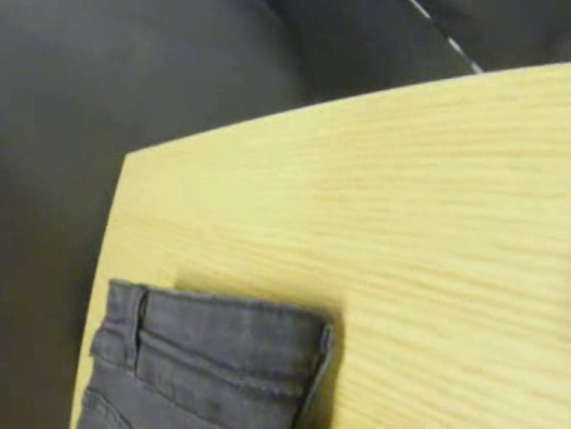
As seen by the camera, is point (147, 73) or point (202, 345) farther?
point (147, 73)

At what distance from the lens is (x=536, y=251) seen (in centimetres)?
9.5

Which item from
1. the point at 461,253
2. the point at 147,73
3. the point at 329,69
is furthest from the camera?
the point at 329,69

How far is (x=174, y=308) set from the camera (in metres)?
0.19

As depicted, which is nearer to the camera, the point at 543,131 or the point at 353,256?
the point at 543,131

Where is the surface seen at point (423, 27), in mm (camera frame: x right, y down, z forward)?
(199, -310, 623)

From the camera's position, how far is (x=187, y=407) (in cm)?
16.2

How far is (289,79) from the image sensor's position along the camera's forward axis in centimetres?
46.5

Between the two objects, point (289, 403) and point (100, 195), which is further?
point (100, 195)

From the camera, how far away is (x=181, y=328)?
7.10 inches

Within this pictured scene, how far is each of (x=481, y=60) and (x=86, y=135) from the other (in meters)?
0.58

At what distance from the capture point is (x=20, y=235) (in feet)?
1.29

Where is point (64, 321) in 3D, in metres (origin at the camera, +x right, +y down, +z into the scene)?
(-0.216, 0.115, 0.418)

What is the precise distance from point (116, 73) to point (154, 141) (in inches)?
3.44

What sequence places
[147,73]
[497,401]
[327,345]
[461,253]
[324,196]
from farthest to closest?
1. [147,73]
2. [324,196]
3. [327,345]
4. [461,253]
5. [497,401]

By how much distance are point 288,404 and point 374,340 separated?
0.113 ft

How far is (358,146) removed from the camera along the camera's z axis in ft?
0.52

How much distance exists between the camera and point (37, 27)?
37.8cm

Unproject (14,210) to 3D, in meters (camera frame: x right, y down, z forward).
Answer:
(-0.250, -0.009, 0.390)

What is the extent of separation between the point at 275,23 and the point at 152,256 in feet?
0.97

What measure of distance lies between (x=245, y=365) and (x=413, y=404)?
6.0 cm

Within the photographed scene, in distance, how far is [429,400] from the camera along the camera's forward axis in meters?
0.11

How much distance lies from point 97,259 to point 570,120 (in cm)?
43.5
